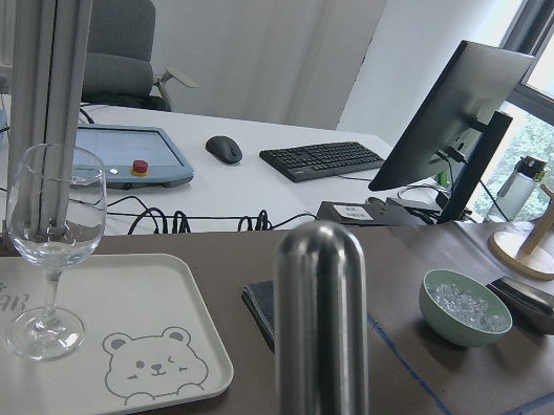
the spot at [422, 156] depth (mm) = 1031
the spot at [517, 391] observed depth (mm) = 637
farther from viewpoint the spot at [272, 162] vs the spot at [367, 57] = spot at [367, 57]
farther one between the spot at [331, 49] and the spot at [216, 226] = spot at [331, 49]
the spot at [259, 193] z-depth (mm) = 1124
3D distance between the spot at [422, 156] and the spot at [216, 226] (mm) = 456
